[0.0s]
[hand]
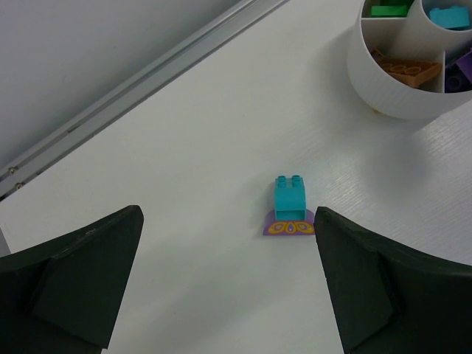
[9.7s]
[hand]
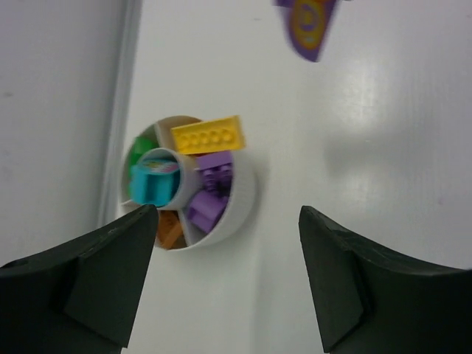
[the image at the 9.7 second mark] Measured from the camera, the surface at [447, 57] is 307 millimetres away.
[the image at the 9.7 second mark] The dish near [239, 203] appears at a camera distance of 304 millimetres.
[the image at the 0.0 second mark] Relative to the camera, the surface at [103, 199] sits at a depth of 397 millimetres.
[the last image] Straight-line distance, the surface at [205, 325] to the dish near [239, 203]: 187 millimetres.
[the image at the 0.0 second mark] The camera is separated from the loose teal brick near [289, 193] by 301 millimetres.
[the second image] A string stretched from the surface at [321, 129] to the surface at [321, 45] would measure 239 millimetres.
